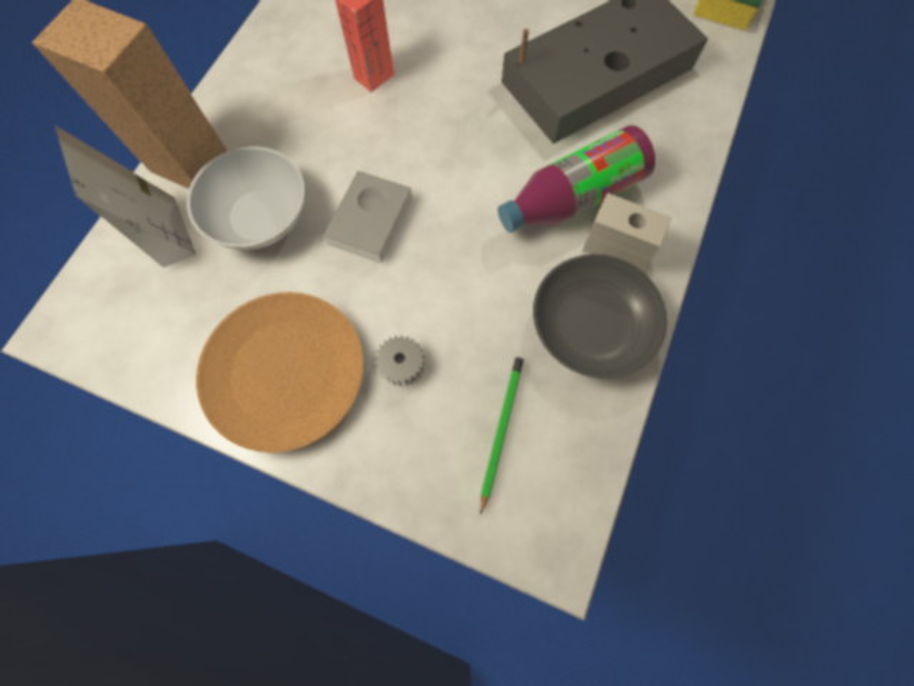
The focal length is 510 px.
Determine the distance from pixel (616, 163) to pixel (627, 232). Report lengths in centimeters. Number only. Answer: 8
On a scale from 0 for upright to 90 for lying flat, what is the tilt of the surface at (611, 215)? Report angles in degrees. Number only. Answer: 90
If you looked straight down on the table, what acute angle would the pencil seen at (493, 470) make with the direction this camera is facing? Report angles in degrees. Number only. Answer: 16
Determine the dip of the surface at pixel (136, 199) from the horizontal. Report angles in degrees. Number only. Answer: 74
